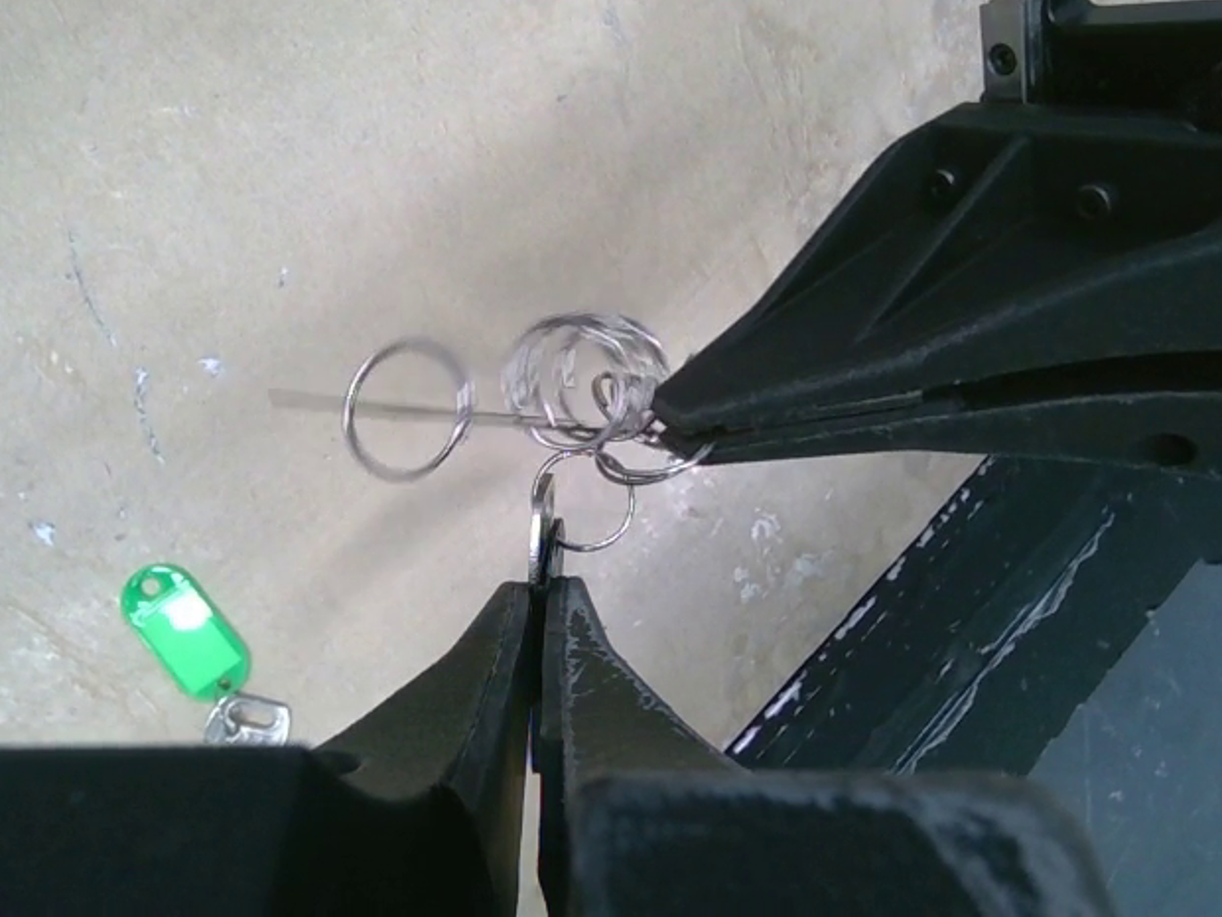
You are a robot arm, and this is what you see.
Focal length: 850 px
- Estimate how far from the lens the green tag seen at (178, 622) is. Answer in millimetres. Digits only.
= 267
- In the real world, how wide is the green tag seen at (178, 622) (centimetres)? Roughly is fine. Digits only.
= 2
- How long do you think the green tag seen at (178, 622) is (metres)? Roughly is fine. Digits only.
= 0.05
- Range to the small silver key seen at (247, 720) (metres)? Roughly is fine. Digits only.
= 0.28
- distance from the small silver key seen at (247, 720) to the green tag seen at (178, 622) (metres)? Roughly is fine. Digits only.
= 0.04
